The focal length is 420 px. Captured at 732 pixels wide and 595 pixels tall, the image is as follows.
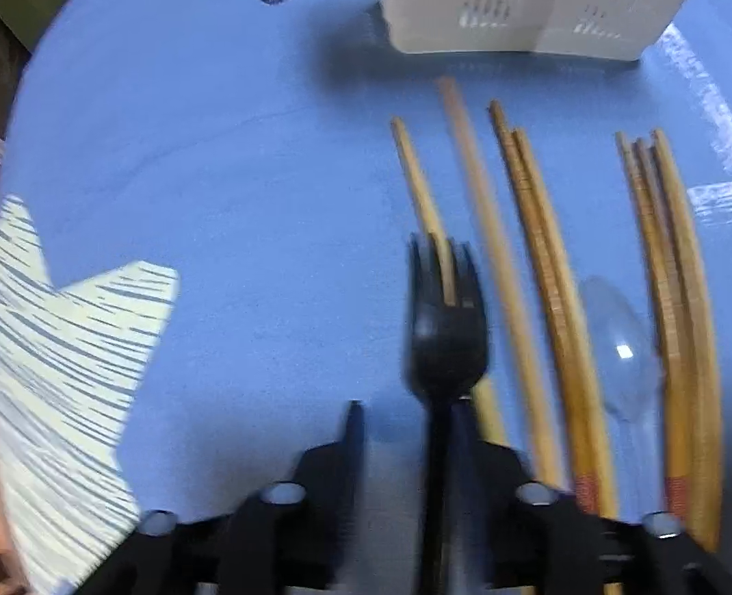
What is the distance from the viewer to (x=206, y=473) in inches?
5.21

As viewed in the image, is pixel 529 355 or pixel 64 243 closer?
pixel 529 355

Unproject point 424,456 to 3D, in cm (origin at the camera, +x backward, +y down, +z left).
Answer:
(-12.6, 5.0, -1.8)

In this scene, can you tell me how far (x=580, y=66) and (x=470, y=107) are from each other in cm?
6.8

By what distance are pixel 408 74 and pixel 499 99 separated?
0.040 metres

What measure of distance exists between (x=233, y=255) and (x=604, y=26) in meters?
0.187

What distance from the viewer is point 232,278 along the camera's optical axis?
0.148 metres

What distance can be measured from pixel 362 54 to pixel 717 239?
18.2 centimetres

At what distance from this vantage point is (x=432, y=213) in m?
0.148

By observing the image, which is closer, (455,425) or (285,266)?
(455,425)

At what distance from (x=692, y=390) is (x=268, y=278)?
167 millimetres

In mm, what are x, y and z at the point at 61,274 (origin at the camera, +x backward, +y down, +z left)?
(-155, -11, 140)

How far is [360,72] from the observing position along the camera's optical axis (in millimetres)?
165

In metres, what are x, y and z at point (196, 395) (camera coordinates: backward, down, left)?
(-0.139, 0.034, 0.061)

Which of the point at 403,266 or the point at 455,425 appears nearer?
the point at 455,425

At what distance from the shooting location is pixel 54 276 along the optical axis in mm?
156

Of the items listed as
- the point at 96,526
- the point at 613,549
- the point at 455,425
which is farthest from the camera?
the point at 96,526

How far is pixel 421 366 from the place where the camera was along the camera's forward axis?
12.5 centimetres

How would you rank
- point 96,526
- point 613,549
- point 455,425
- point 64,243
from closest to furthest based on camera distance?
point 613,549 → point 455,425 → point 96,526 → point 64,243

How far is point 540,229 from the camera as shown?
5.61 inches

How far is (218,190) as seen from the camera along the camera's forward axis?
157mm

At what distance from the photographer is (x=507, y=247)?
0.143 metres

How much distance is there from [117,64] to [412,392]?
0.236m
